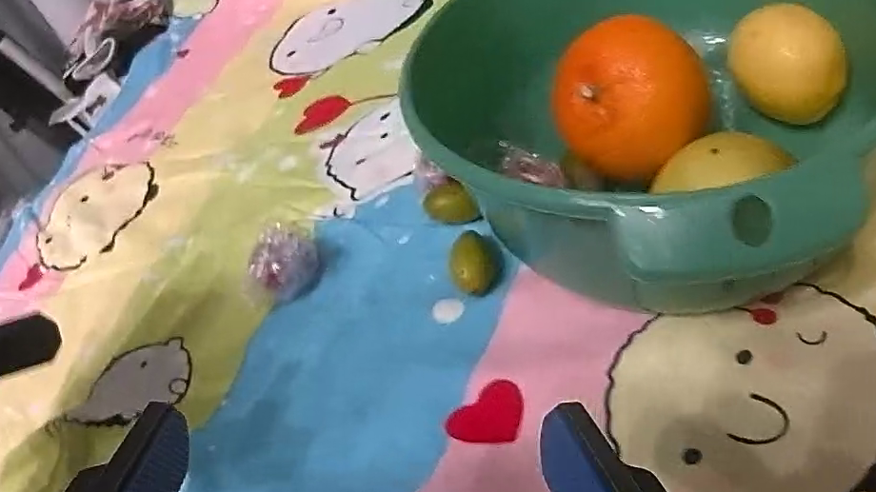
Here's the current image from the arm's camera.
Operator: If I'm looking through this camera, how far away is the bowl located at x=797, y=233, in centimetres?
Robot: 10.9 cm
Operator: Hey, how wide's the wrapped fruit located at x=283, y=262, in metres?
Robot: 0.036 m
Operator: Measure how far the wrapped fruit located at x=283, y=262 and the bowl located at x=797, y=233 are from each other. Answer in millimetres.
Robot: 212 mm
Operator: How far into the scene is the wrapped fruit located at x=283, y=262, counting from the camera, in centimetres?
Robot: 27.0 cm
